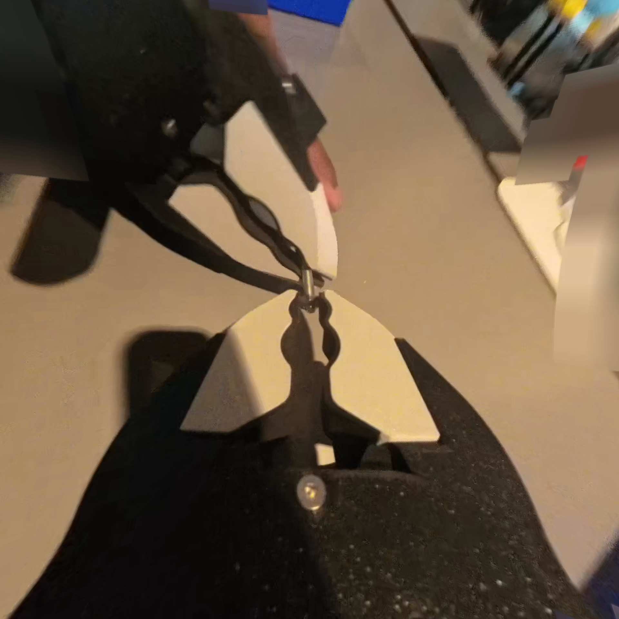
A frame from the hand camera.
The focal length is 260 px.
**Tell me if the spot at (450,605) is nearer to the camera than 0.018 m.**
No

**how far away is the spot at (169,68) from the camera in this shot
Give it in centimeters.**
Around 9.2 cm

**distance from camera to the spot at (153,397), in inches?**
Around 2.8 in

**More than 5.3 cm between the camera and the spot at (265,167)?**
Yes

